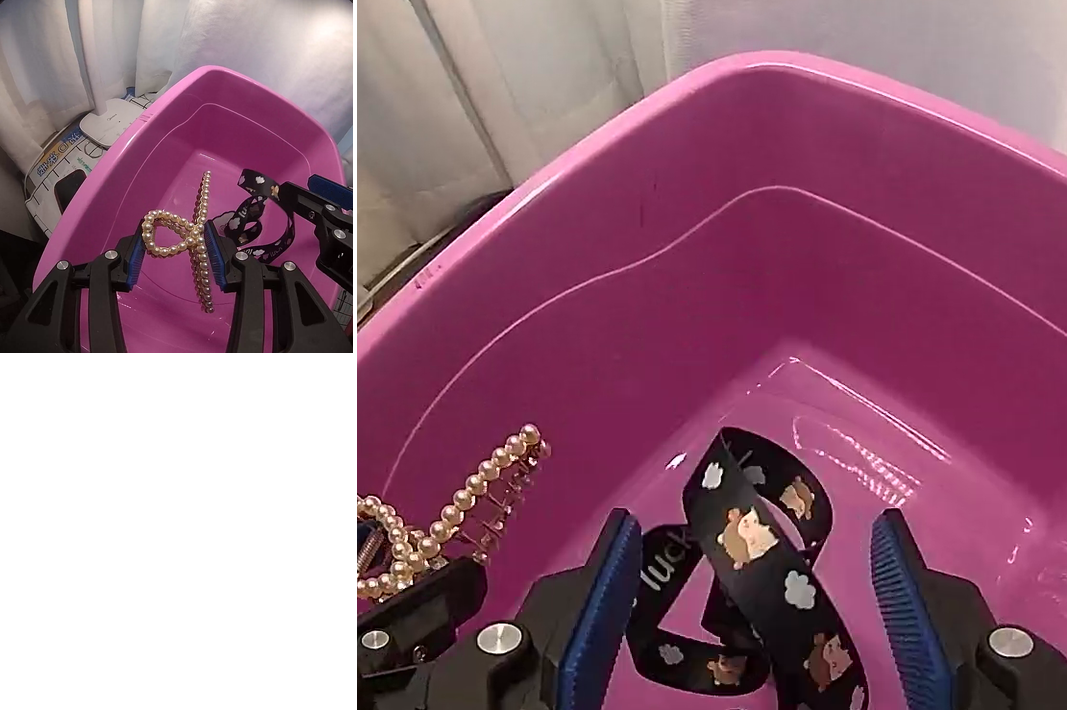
**Question:** checking depth order, the spot at pixel (527, 684) or the black ribbon at (762, 602) nearer the camera? Reply in plain English.
**Answer:** The spot at pixel (527, 684) is the nearer one.

**Question:** Please tell me the depth of the spot at pixel (916, 530) as seen from the camera. In mm, please. Reply in plain English.
**Answer:** That's 290 mm.

**Question:** Relative to the camera, is the spot at pixel (812, 93) farther off than the spot at pixel (664, 401)? Write 1 for yes and 0 for no.
**Answer:** 0

**Question:** Which has the larger depth value, the spot at pixel (717, 551) or the spot at pixel (961, 344)? Reply in plain English.
**Answer:** The spot at pixel (961, 344).

**Question:** How far from the camera would you say the spot at pixel (965, 69) is? In mm, please. Reply in plain English.
**Answer:** It's roughly 248 mm from the lens.

**Question:** Give the 3D distance separating the spot at pixel (812, 93) and the black ribbon at (762, 602). In mm, please. Reply in plain English.
**Answer:** My estimate is 191 mm.

